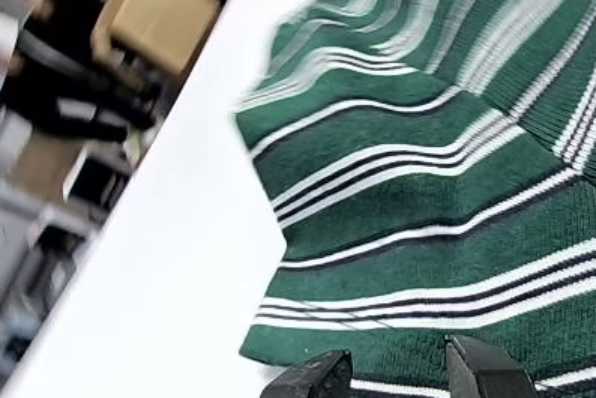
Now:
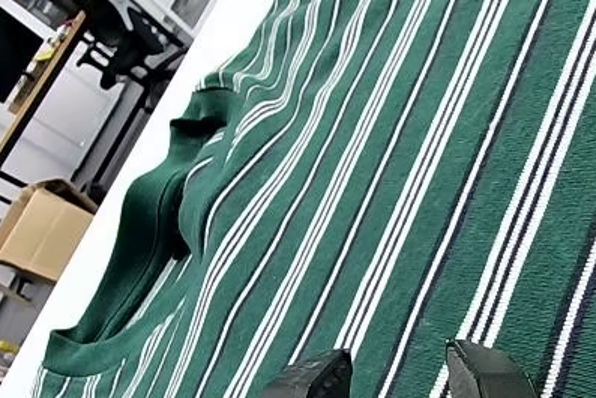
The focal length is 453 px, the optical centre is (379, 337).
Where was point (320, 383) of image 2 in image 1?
on the gripper
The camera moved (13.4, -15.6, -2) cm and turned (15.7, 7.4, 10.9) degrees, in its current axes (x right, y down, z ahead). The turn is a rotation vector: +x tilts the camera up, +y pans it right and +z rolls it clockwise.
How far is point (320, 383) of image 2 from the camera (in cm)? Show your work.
Match in image 1: it moves with the camera, so can't triangulate
Depth ≈ 7.9 cm
